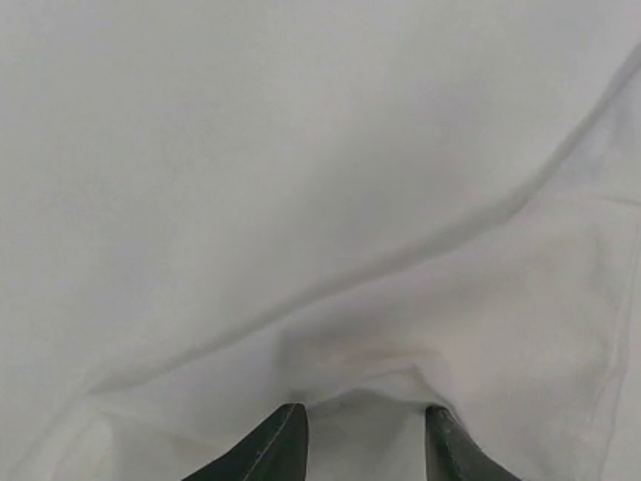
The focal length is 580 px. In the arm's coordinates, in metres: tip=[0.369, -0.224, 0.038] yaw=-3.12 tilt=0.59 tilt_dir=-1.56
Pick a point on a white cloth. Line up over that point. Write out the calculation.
White cloth: pixel (215, 193)
Where the gripper would land: (366, 387)
Error right in the image ≈ -0.041 m
Error up in the image ≈ 0.055 m
Image right, in the arm's axes = (cos(yaw), sin(yaw)) = (cos(-3.12), sin(-3.12)) = (-1.000, -0.022)
Image up, in the arm's axes = (-sin(yaw), cos(yaw)) = (0.022, -1.000)
Move = error right * image right + error up * image up = -0.041 * (-1.000, -0.022) + 0.055 * (0.022, -1.000) = (0.042, -0.054) m
Goal = tip + move = (0.369, -0.224) + (0.042, -0.054) = (0.411, -0.278) m
Distance to move = sqrt(0.042^2 + (-0.054)^2) = 0.068 m
Already lined up (within 0.02 m)? 0.068 >= 0.02, so no
